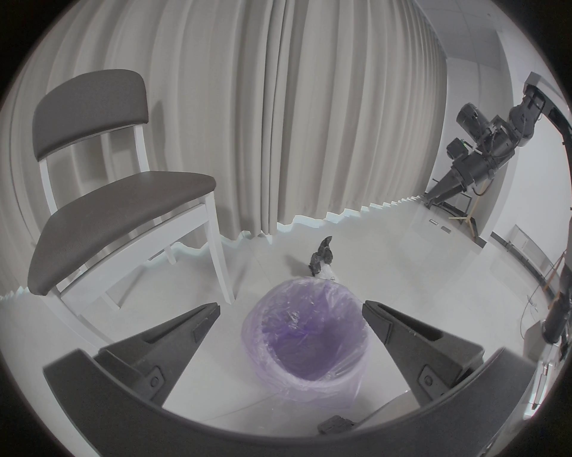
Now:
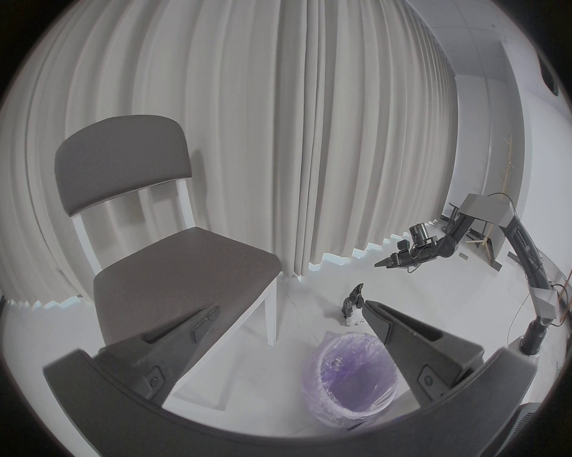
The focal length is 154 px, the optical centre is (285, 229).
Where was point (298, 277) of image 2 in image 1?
[267, 236]
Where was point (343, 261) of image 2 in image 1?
[316, 224]
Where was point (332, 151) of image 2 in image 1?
[299, 102]
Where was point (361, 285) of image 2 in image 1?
[329, 237]
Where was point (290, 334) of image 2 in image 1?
[251, 292]
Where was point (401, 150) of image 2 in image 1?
[378, 113]
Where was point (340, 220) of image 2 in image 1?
[311, 179]
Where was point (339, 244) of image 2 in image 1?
[311, 206]
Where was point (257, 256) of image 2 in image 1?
[192, 177]
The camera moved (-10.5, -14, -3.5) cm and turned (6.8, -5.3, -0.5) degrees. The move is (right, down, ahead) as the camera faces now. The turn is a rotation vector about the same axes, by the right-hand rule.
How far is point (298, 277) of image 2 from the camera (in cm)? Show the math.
Match in image 1: (267, 236)
Lens distortion: small
Corrected for the turn = (267, 236) rotated by (-6.8, 5.3, 0.5) degrees = (281, 254)
Shift in y = 254 − 277 = -23 px
Pixels from centre = 254 − 229 = 25 px
Depth = (focal length × move down − pixels from centre × move ahead) ÷ shift = (154 × (-14) − 25 × (-3.5)) ÷ (-23) = (-2156 − (-87.5)) ÷ (-23) = -2068.5 ÷ (-23) = 89.9 cm
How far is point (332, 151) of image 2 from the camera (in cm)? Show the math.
Match in image 1: (299, 102)
Lens distortion: too large to triangulate
Estimated depth ≈ 69.6 cm
